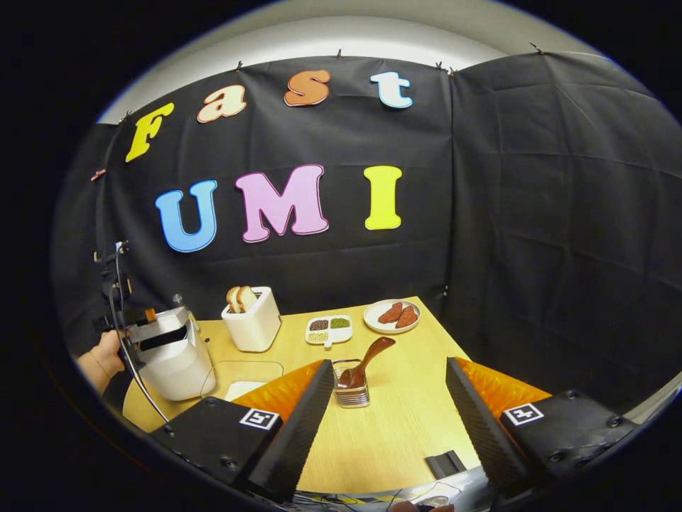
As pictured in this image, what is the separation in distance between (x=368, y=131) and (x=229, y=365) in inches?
43.65

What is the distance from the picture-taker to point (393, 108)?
81.6 cm

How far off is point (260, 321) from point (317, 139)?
2.590 feet

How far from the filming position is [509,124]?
1.810 feet

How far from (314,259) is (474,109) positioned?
1.056 metres

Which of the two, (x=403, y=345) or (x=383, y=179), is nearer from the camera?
(x=403, y=345)

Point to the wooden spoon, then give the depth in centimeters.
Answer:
(366,363), 40.9 centimeters

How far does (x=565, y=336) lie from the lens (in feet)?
1.372

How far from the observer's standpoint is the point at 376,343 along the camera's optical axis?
40.7cm

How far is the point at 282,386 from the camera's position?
0.108m

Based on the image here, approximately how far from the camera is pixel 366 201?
0.902 metres

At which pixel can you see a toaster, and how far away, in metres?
[252, 320], 0.616 metres

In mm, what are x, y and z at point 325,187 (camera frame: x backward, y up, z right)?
(-871, 306, -72)

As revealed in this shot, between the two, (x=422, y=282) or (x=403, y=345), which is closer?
(x=403, y=345)

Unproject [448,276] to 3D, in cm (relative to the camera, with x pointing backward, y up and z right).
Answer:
(-102.2, -11.3, 52.1)

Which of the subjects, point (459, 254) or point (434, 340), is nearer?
point (434, 340)

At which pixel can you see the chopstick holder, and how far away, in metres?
(353, 395), 0.368 metres

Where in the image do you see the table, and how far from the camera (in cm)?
[393, 426], 32.2 cm

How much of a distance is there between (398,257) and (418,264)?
0.371 ft

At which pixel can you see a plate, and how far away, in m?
(391,316), 0.725 m

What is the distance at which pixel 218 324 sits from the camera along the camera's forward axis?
843 millimetres

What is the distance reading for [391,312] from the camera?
0.747 meters
